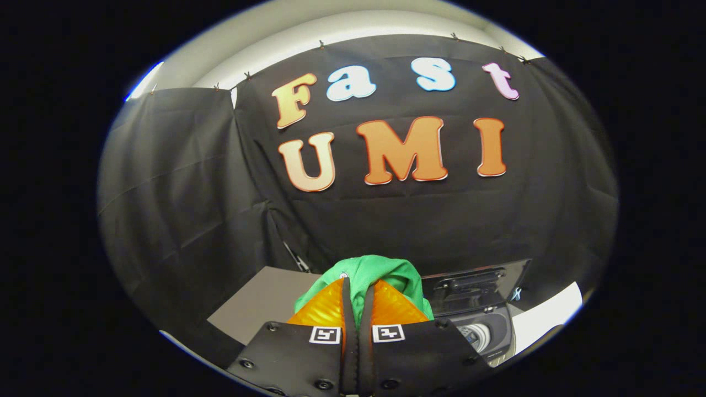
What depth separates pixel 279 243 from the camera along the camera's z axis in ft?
3.741

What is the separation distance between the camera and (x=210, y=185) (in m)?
0.734

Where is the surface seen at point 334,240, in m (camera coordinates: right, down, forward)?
(-0.133, 0.235, 1.045)

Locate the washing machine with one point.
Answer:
(488, 331)

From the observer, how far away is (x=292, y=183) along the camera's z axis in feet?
3.221

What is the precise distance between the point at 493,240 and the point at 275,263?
1.383 meters

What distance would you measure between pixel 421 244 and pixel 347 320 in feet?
2.915

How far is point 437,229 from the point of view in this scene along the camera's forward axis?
83.1cm

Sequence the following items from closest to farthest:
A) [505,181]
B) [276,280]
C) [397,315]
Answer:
[397,315]
[276,280]
[505,181]

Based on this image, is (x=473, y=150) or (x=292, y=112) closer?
(x=473, y=150)

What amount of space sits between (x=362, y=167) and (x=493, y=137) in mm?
672

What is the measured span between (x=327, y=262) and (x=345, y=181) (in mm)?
667

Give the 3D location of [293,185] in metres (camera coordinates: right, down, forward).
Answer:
(-0.366, -0.135, 0.987)

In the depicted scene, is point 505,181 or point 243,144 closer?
point 505,181

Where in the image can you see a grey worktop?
[259, 303]

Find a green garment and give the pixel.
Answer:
[370,275]

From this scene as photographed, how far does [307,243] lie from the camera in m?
1.184

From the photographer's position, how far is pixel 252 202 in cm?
98.9

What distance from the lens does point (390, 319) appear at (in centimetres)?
7.8

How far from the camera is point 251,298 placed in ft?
1.206
